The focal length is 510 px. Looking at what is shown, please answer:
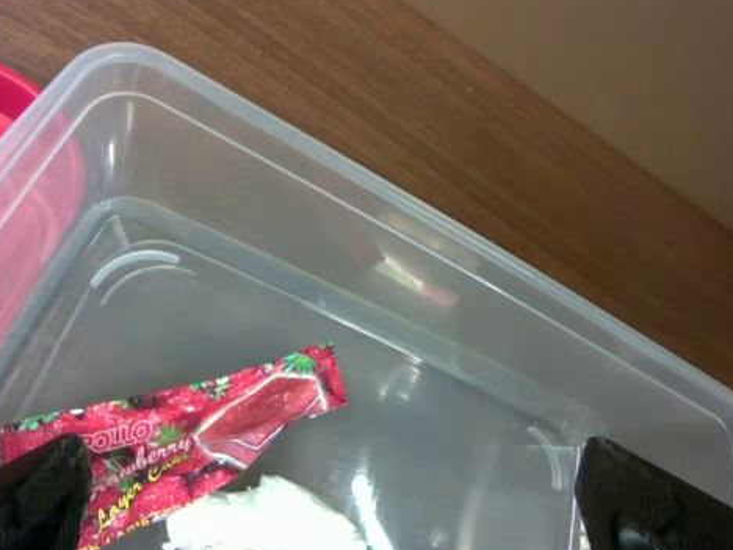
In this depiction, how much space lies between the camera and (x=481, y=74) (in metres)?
0.381

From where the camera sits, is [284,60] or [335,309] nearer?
[335,309]

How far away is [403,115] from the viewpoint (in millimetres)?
333

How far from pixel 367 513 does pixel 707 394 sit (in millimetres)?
161

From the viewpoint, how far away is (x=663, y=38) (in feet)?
1.091

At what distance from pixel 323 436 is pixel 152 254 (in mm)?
115

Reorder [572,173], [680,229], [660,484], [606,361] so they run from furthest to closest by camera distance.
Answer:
[680,229] → [572,173] → [606,361] → [660,484]

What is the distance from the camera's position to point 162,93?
0.148 metres

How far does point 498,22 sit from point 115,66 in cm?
29.0

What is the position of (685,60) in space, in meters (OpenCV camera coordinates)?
(0.207, -0.140, 0.342)

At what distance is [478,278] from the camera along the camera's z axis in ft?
0.652

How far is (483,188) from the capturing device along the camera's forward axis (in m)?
0.350

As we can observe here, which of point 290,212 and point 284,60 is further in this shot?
point 284,60

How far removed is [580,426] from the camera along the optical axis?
0.987ft

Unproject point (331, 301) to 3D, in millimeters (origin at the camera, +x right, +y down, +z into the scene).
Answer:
(-18, 13, 256)

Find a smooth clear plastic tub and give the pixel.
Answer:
(495, 332)

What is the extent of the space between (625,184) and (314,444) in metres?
0.344

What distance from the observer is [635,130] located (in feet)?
1.319
